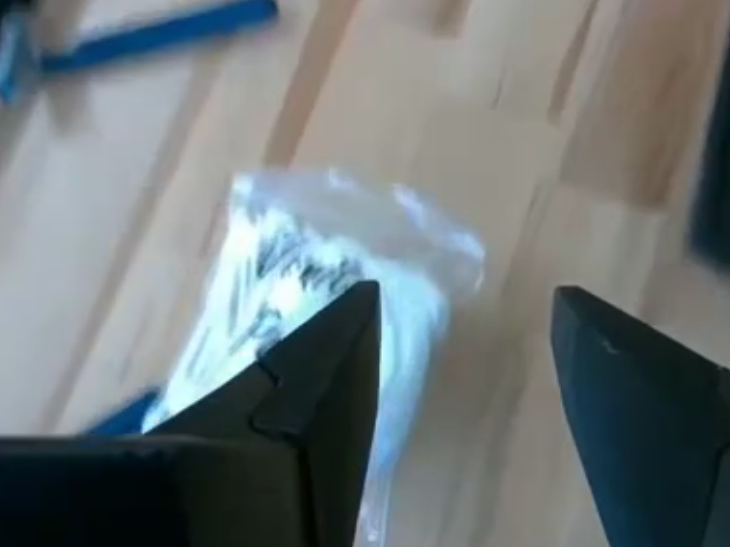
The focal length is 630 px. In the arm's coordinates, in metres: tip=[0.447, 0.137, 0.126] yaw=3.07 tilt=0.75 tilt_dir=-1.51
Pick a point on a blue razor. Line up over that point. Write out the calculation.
Blue razor: pixel (137, 31)
Where the gripper would land: (482, 393)
Error right in the picture ~ -0.132 m
Error up in the picture ~ 0.142 m
Picture right, in the arm's axes = (cos(yaw), sin(yaw)) = (cos(3.07), sin(3.07)) = (-0.997, 0.072)
Picture up, in the arm's axes = (-sin(yaw), cos(yaw)) = (-0.072, -0.997)
Move = error right * picture right + error up * picture up = -0.132 * (-0.997, 0.072) + 0.142 * (-0.072, -0.997) = (0.121, -0.151) m
New position = tip + move = (0.447, 0.137) + (0.121, -0.151) = (0.568, -0.014) m
Distance to move = sqrt(0.121**2 + (-0.151)**2) = 0.193 m
Lined up already (within 0.02 m)? 0.193 >= 0.02, so no
